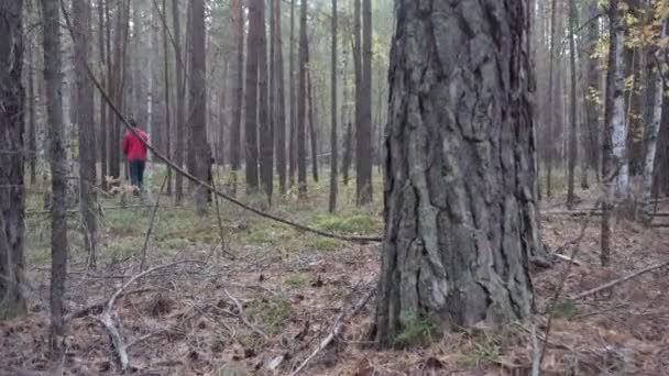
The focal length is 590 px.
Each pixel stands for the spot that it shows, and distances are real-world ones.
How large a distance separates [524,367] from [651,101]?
8301mm

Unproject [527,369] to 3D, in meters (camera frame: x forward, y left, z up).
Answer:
(2.21, -0.73, -0.69)

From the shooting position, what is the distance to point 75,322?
390cm

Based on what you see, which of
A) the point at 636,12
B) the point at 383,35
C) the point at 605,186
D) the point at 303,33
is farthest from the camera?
the point at 383,35

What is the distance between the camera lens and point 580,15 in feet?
86.1

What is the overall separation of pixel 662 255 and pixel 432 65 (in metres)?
4.44

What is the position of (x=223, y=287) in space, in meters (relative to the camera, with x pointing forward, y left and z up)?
(4.71, 0.89, -0.80)

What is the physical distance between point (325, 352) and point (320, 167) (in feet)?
105

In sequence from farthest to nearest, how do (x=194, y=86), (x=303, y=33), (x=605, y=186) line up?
(x=303, y=33)
(x=194, y=86)
(x=605, y=186)

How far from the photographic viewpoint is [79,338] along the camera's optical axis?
361 centimetres

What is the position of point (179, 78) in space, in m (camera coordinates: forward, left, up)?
(15.81, 4.17, 2.95)

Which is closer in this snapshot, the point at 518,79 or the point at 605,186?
the point at 518,79

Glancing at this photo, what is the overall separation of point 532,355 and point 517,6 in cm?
152

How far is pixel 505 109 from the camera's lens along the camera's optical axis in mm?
2592

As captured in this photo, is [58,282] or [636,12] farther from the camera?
[636,12]

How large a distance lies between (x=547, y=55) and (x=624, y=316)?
30.9m

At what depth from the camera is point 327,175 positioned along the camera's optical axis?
89.0 ft

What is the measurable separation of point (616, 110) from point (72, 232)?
705 centimetres

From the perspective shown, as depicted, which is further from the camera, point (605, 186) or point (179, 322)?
point (179, 322)

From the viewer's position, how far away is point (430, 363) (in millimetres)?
2389

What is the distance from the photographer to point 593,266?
4078 mm

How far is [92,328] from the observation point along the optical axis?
3.84 meters

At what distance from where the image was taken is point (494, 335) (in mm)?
2439
